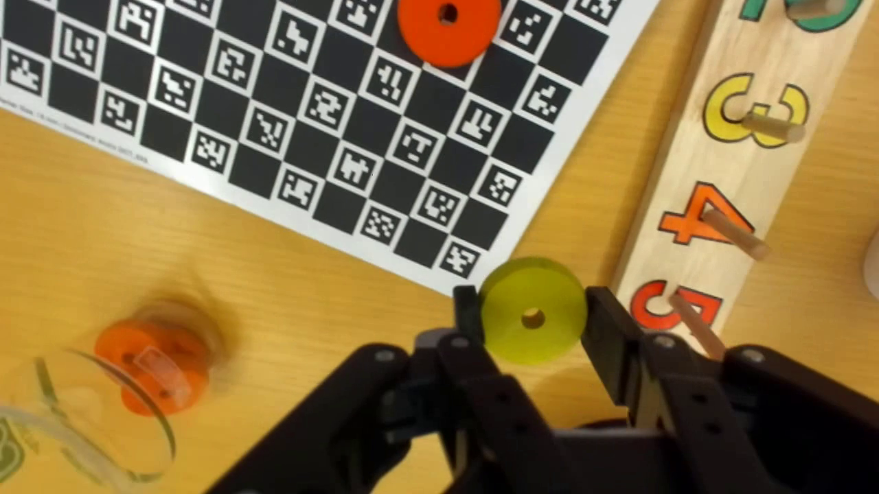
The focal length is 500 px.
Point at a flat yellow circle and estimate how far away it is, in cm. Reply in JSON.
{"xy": [532, 291], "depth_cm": 15.9}
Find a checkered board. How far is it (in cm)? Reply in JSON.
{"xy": [316, 124], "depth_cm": 21.2}
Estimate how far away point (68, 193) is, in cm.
23.7
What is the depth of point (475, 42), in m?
0.185
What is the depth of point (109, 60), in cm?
20.6
